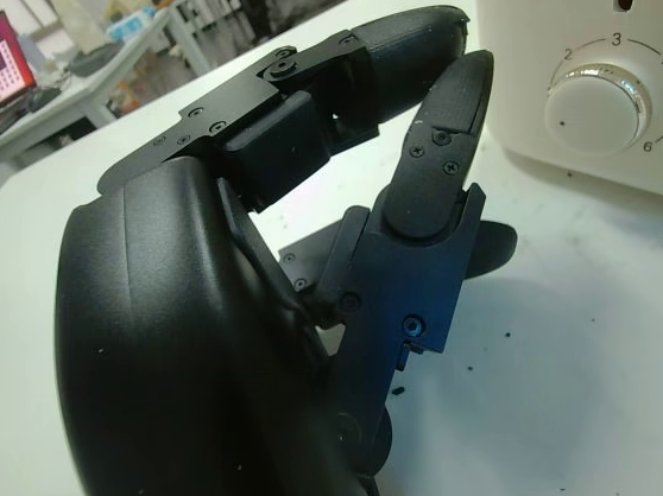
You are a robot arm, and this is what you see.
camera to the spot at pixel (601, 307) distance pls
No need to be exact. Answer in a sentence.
The spot at pixel (601, 307) lies at roughly 4 inches from the camera.
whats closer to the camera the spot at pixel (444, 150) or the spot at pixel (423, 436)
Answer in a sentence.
In the comparison between the spot at pixel (444, 150) and the spot at pixel (423, 436), the closer to the camera is the spot at pixel (444, 150).
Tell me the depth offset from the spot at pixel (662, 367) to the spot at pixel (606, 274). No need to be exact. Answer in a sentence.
The front-to-back separation from the spot at pixel (662, 367) back to the spot at pixel (606, 274) is 1 inch.
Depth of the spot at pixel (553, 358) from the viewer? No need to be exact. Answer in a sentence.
Along the camera's viewing axis, the spot at pixel (553, 358) is 4 inches out.
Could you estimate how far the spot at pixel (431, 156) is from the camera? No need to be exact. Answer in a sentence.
Looking through the camera, the spot at pixel (431, 156) is about 3 inches away.
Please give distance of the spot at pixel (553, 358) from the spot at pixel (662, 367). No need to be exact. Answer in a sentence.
The actual distance between the spot at pixel (553, 358) and the spot at pixel (662, 367) is close to 1 inch.
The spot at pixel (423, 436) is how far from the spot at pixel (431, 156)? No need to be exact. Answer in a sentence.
The straight-line distance between the spot at pixel (431, 156) and the spot at pixel (423, 436) is 3 inches.
